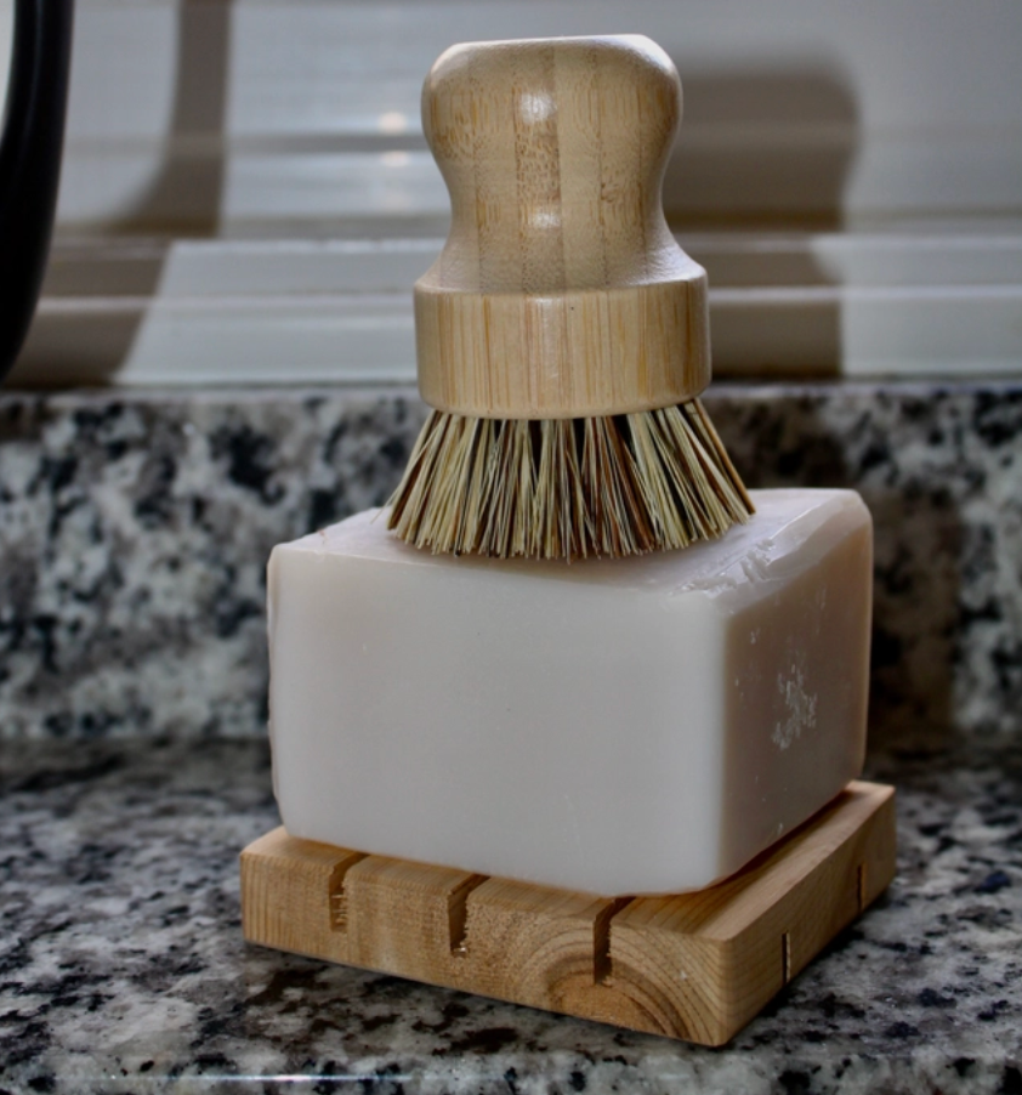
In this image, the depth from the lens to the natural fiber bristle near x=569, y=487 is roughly 42.0 cm.
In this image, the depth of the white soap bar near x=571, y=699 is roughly 41.1 cm.
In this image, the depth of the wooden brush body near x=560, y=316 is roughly 40.4 cm.
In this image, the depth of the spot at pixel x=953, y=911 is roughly 46.0 cm.
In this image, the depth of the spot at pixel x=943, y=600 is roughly 54.7 cm.
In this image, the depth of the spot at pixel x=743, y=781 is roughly 41.3 cm.
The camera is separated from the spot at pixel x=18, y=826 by 51.5 cm.
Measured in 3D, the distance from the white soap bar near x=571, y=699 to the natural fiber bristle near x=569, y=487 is 3.8 cm.
